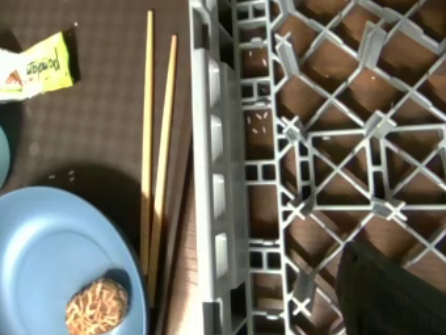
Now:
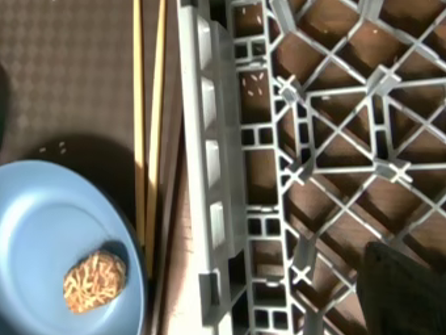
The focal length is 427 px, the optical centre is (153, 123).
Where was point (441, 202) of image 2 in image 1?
[435, 242]
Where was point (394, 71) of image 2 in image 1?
[390, 116]
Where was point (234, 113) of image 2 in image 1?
[239, 149]
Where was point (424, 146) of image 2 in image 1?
[418, 188]
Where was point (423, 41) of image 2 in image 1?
[417, 89]
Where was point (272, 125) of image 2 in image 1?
[274, 162]
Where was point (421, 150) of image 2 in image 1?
[416, 191]
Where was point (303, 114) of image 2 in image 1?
[305, 153]
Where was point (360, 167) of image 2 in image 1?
[358, 205]
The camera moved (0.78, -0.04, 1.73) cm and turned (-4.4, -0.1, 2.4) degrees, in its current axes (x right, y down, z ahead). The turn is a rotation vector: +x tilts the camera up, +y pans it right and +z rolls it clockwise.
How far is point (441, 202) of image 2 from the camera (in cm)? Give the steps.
Match in image 1: (435, 242)
Lens distortion: small
With the camera's turn undone = (435, 242) rotated by (4.4, 0.1, -2.4) degrees = (435, 196)
Disparity in x = 435 - 441 = -6 px, too small to triangulate
Depth by eye ~ 27.3 cm
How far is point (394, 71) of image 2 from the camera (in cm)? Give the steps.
Match in image 1: (390, 116)
Lens distortion: small
With the camera's turn undone = (390, 116) rotated by (4.4, 0.1, -2.4) degrees = (391, 73)
Disparity in x = 391 - 394 = -3 px, too small to triangulate
Depth by eye ~ 29.2 cm
